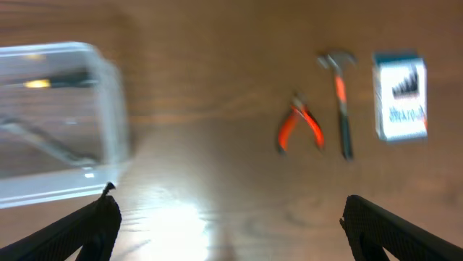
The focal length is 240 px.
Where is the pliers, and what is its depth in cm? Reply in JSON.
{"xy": [299, 111], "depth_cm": 39.9}
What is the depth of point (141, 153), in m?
0.39
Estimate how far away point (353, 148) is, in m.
0.41
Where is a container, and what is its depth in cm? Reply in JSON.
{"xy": [65, 148], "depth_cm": 37.5}
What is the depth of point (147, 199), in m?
0.40
